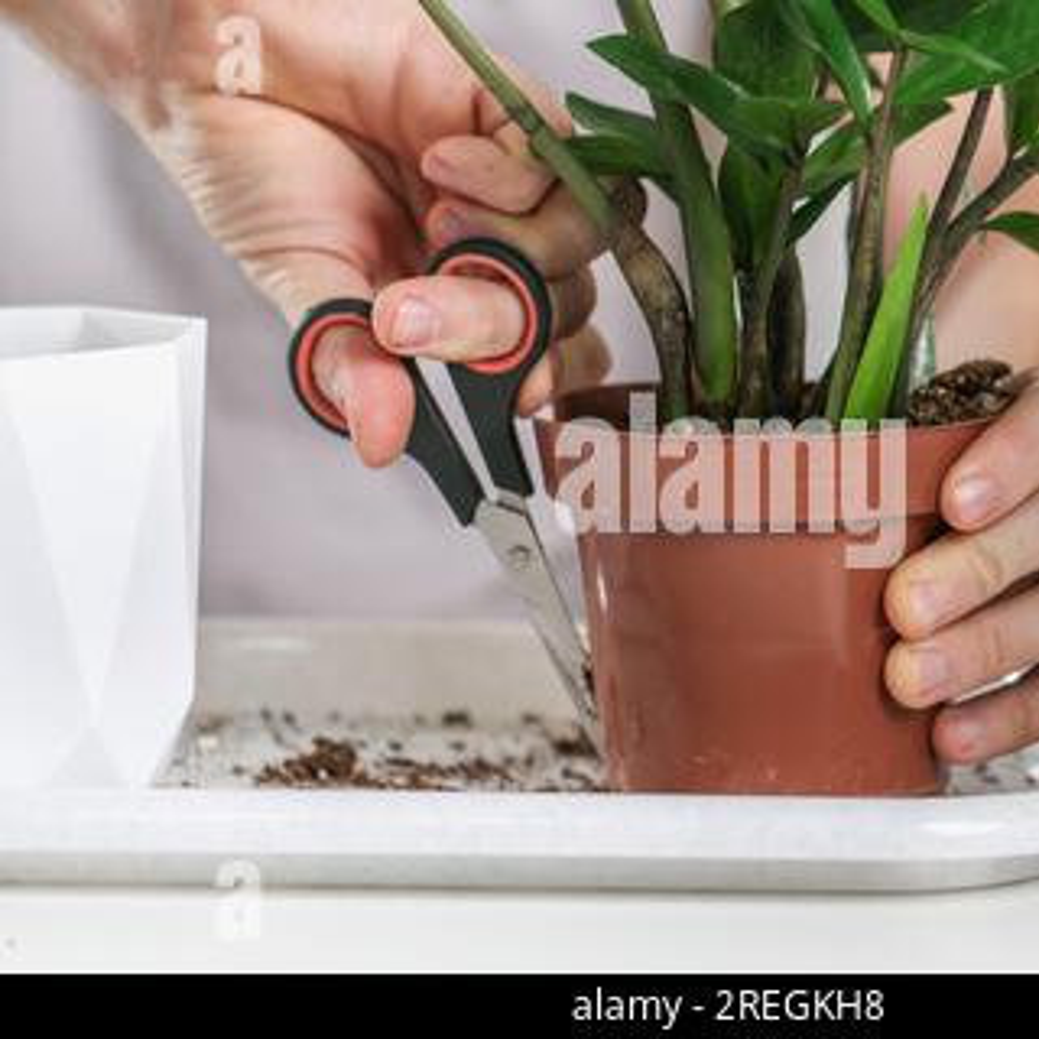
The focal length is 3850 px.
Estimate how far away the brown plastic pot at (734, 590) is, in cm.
100.0
